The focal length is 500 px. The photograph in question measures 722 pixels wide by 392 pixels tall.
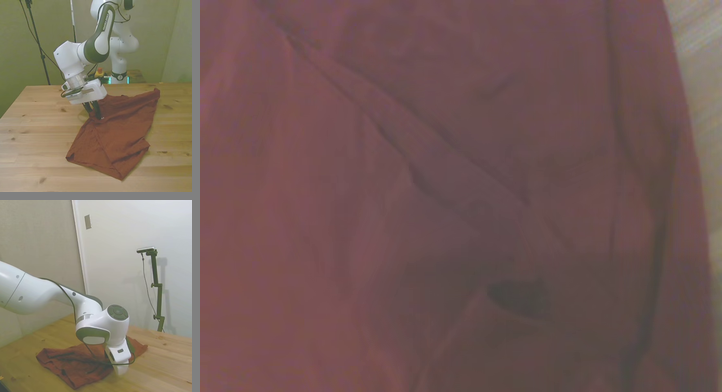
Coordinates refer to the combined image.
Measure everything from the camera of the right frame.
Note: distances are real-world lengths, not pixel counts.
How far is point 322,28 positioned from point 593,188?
132mm

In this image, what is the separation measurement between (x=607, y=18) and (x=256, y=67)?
0.153 metres

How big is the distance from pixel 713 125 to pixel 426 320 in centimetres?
11.2

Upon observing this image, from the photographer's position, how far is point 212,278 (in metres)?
0.226

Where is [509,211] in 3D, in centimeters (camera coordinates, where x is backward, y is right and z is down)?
(-17.0, 1.7, 0.5)

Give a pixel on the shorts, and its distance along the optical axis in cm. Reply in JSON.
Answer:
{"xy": [445, 204], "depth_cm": 17.9}

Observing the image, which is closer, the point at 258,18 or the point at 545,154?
the point at 545,154

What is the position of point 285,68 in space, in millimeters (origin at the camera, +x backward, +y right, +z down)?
(-220, -76, -57)

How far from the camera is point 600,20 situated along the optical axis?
16.5 centimetres

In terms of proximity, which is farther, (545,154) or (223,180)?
(223,180)

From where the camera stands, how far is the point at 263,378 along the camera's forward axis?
8.22 inches

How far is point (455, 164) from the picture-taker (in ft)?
0.588

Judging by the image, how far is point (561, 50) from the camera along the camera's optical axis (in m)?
0.169

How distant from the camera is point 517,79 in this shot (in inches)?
6.77

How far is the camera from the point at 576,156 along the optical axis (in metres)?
0.164

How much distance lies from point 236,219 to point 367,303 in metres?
0.079

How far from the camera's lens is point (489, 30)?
177mm
